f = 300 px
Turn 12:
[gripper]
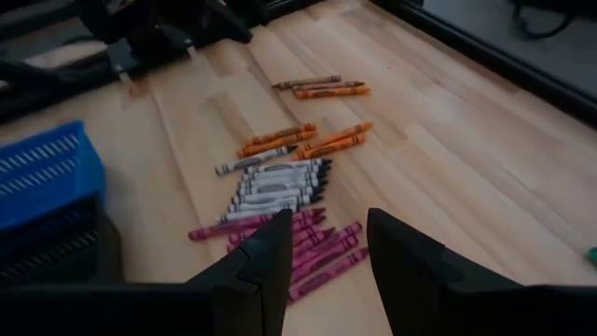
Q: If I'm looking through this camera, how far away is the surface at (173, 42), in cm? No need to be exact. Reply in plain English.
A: The distance between the camera and the surface at (173, 42) comes out to 47 centimeters.
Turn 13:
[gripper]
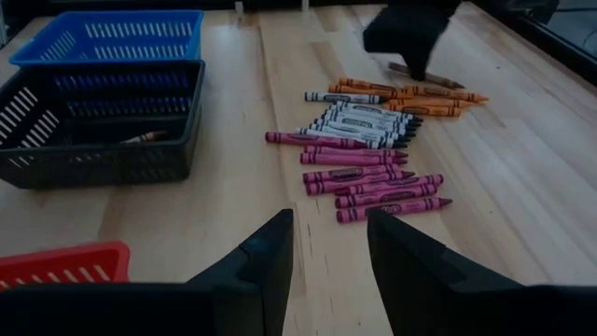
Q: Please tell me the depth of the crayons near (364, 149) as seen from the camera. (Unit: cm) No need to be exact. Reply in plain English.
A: The crayons near (364, 149) appear at a camera distance of 26 centimeters.
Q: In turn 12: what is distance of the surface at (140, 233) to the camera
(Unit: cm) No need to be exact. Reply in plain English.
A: The image puts the surface at (140, 233) at a depth of 29 centimeters.
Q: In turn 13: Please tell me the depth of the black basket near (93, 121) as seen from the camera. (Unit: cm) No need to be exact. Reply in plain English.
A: The black basket near (93, 121) lies at roughly 29 centimeters from the camera.
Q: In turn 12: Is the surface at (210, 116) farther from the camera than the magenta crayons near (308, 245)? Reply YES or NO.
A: YES
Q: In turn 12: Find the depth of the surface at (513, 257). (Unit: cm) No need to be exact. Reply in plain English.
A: The camera sees the surface at (513, 257) at a depth of 24 centimeters.
